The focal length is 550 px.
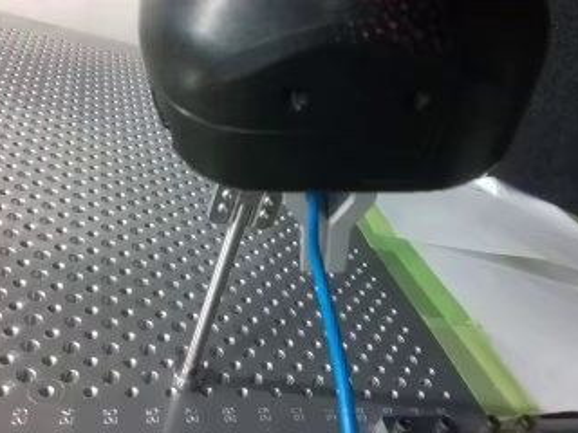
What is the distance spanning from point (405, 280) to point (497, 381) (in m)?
0.113

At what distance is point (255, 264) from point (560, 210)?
0.589 meters

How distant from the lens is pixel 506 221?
71.1cm

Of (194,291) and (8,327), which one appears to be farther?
(194,291)

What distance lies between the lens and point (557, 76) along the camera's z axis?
2.604 feet

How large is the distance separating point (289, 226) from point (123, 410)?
0.250 metres

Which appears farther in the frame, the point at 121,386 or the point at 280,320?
the point at 280,320

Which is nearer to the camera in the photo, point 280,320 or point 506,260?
point 280,320

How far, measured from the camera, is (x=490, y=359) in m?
0.408

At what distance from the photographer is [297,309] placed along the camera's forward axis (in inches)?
15.07

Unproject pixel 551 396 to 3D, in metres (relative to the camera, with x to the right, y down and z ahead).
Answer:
(0.189, 0.130, 0.396)

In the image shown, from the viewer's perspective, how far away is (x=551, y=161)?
822mm

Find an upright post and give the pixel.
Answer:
[210, 302]

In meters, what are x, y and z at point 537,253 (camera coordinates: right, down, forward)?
(0.279, 0.042, 0.622)

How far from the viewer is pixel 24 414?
0.247 metres

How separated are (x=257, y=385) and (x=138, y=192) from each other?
0.698 feet

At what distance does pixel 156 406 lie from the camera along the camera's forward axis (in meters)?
0.274

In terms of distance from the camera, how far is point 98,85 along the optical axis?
24.73 inches
